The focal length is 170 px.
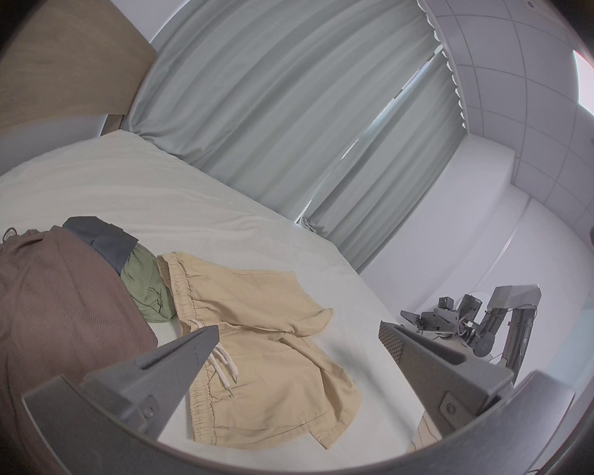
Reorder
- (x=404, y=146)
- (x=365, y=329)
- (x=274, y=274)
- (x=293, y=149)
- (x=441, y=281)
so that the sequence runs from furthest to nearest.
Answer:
(x=441, y=281), (x=404, y=146), (x=293, y=149), (x=365, y=329), (x=274, y=274)

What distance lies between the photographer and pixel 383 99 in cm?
109.3

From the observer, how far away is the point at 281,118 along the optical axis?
97.9 cm

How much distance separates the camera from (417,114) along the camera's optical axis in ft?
4.037

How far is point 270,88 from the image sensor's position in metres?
0.859

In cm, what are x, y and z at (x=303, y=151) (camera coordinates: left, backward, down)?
(-4.6, -116.7, -62.0)

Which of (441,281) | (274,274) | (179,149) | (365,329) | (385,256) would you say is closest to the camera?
(274,274)

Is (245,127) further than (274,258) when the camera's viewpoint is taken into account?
Yes

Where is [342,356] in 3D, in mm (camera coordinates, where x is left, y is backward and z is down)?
(-134, -433, 346)

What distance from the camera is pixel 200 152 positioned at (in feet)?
2.964

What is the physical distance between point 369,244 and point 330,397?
1963 mm

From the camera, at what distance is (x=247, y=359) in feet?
0.889

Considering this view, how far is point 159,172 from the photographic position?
0.582 metres

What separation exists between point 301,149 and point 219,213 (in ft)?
2.612

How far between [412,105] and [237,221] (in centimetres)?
180.5

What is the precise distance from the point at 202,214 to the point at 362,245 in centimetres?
183.2

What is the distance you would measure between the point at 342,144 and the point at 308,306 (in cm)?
121.7

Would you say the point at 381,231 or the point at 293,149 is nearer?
the point at 293,149

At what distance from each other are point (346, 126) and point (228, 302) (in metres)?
1.389

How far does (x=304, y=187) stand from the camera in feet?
4.407

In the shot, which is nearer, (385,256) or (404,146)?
(404,146)

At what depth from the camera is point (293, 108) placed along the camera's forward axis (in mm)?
963

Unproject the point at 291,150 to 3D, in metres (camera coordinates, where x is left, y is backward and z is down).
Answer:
(0.037, -1.135, -0.610)
